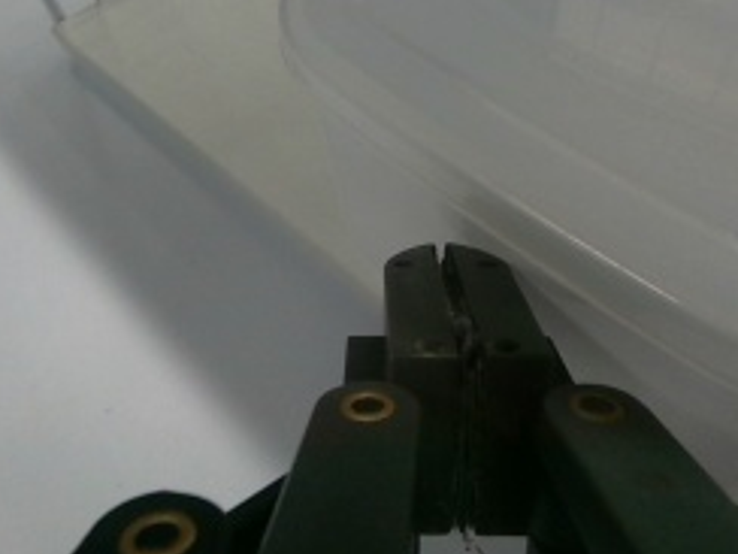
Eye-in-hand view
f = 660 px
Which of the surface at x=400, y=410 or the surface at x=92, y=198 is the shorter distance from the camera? surface at x=400, y=410
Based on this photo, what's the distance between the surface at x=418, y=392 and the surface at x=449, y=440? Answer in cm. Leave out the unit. 0.7
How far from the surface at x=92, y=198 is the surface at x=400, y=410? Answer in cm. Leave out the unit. 16.6
